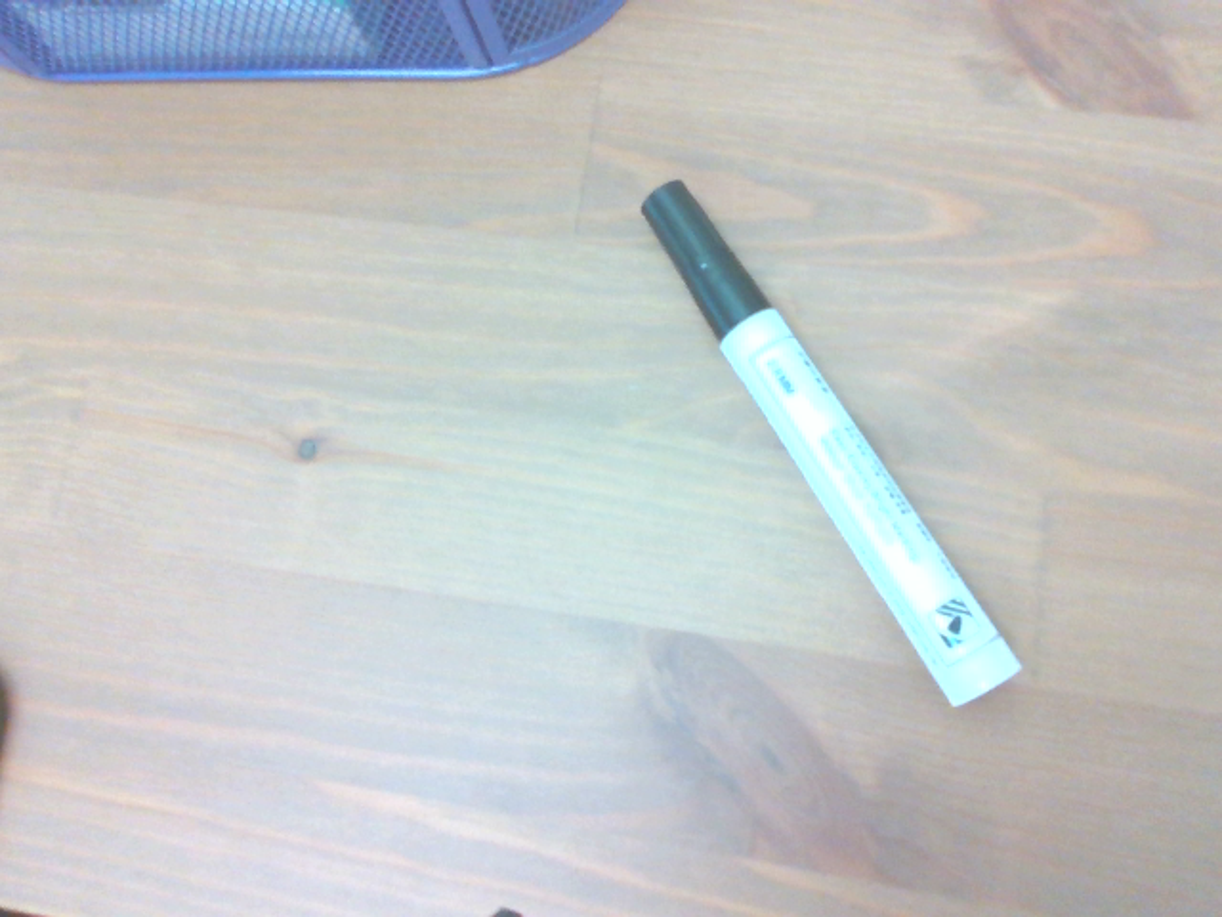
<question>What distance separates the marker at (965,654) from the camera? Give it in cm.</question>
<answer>24.2 cm</answer>
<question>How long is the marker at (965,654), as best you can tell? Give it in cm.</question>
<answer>13.6 cm</answer>
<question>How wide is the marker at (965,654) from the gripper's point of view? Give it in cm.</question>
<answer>1.5 cm</answer>
